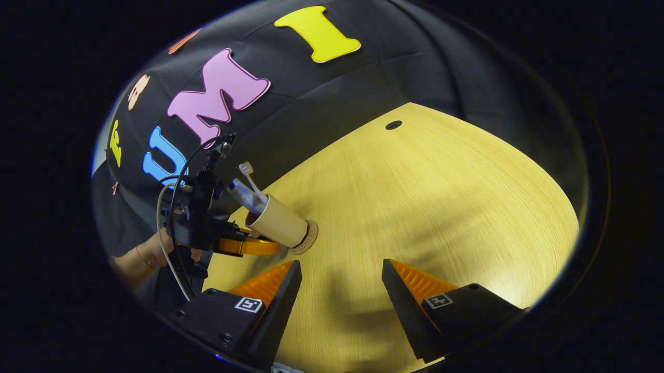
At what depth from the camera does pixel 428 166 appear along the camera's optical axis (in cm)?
26.1

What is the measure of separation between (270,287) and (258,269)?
0.315 metres

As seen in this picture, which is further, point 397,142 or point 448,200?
point 397,142

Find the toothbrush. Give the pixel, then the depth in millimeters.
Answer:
[247,172], 253 millimeters

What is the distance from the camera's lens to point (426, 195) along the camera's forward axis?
8.95 inches

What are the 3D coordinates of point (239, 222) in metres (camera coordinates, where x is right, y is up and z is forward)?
(-0.404, -0.153, 0.635)

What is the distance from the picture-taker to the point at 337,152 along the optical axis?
0.522m

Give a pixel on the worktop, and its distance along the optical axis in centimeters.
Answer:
[414,197], 24.0 centimeters

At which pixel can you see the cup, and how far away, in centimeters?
(279, 221), 28.0 centimeters

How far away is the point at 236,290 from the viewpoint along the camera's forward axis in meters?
0.085

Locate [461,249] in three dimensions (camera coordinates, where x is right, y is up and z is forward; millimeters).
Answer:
(151, -78, 141)

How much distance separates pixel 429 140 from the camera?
11.89 inches

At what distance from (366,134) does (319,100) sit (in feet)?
0.680

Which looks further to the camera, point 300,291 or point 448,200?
point 300,291

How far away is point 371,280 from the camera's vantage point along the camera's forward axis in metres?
0.188

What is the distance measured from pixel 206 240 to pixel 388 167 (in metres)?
0.373

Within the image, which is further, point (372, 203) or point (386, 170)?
point (386, 170)

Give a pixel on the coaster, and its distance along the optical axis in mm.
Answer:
(307, 237), 317 mm

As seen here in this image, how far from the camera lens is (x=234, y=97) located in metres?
0.402

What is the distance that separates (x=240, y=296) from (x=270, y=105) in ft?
1.902

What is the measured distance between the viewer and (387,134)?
422mm
